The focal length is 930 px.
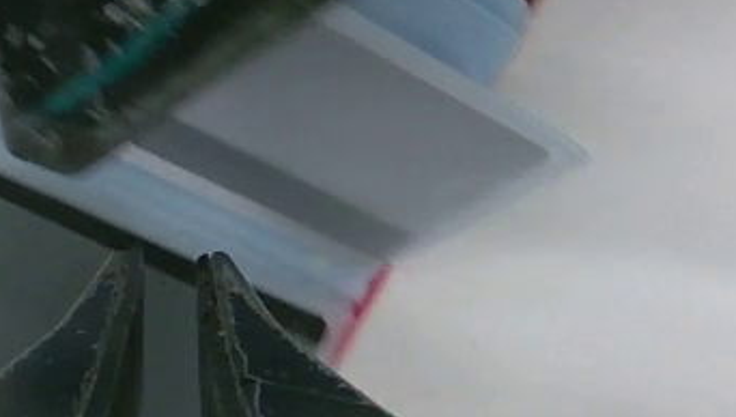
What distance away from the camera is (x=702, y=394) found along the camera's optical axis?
0.835 ft

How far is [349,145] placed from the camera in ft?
0.62

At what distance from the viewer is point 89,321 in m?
0.11

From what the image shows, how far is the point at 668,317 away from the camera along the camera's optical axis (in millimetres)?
244

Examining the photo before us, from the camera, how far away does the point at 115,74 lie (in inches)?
3.99

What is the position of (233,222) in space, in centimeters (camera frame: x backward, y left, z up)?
(-18.1, 2.7, -0.3)

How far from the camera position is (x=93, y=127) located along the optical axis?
10.8 cm

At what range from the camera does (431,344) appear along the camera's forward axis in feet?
0.71

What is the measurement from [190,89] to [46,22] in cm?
1.8

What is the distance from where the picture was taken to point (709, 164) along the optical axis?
23.9 cm

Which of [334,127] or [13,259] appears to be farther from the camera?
[334,127]

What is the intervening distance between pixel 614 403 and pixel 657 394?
0.01m

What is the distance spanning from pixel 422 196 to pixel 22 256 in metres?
0.08

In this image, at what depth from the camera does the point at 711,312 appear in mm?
249

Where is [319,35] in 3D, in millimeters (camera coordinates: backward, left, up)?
(-180, 10, 33)

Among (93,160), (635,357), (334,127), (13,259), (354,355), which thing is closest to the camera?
(93,160)

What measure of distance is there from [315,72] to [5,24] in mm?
86

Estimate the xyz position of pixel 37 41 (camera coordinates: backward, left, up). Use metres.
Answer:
(-0.102, 0.038, 0.019)

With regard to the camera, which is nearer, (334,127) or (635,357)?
(334,127)

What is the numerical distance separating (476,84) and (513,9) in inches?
0.66

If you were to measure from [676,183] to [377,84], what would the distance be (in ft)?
0.28

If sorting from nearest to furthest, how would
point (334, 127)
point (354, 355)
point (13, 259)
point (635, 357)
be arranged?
point (13, 259)
point (334, 127)
point (354, 355)
point (635, 357)
